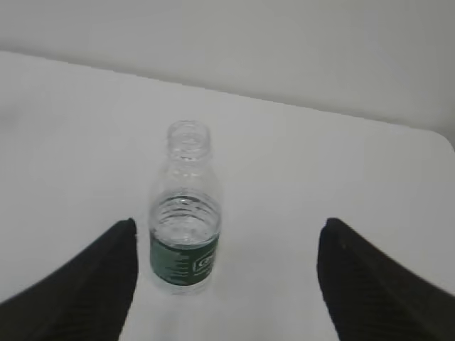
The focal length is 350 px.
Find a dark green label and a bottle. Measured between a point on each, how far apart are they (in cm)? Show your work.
Dark green label: at (180, 266), depth ≈ 29.4 cm
Bottle: at (185, 209), depth ≈ 26.8 cm
Gap across the image ≈ 5.2 cm
Depth gap = 29.4 − 26.8 = 2.6 cm
Total distance = √(gap across the image² + depth gap²) = √(5.2² + 2.6²) = 5.8 cm
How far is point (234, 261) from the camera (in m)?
0.363
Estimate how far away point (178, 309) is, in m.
0.319
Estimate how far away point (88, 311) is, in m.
0.079
